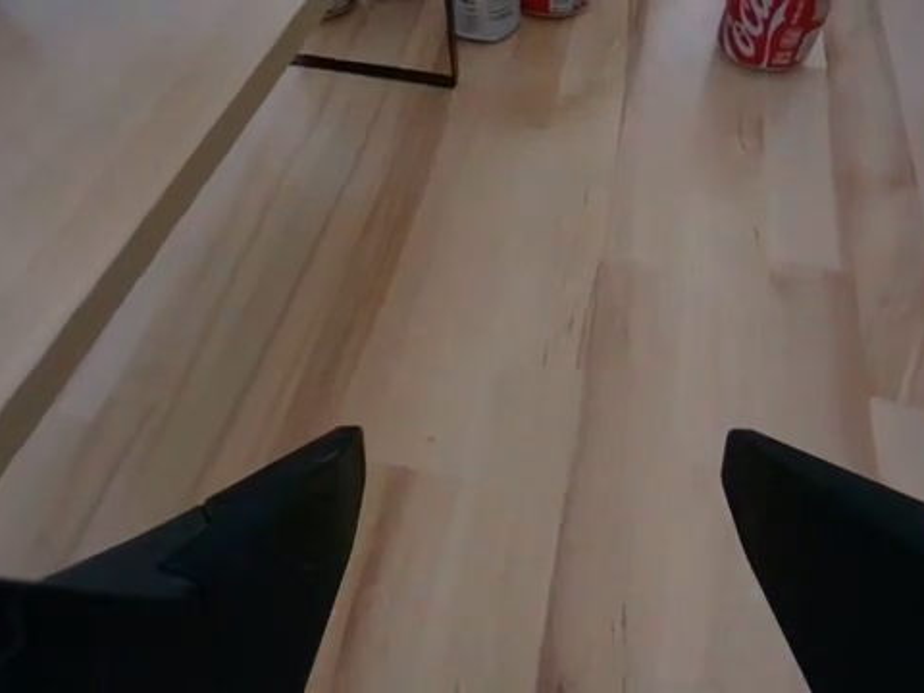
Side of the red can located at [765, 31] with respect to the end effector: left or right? Right
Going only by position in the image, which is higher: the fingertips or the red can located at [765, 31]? The red can located at [765, 31]
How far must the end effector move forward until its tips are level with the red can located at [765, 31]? 36.3 cm
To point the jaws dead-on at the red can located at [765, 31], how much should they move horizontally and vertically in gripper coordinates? Right 16.9 cm, up 11.5 cm
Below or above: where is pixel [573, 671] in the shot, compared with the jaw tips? Below
